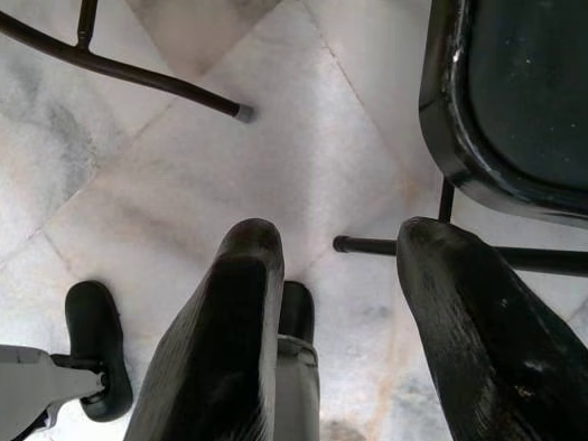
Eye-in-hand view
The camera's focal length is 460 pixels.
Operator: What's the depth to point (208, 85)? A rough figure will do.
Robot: That's 68 centimeters.
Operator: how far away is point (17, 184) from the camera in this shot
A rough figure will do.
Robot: Around 68 centimeters.
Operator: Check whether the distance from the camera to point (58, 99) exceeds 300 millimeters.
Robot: yes
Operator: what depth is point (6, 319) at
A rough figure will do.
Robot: 67 centimeters.
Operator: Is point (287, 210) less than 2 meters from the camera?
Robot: yes
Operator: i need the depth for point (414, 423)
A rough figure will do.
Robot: Close to 65 centimeters.
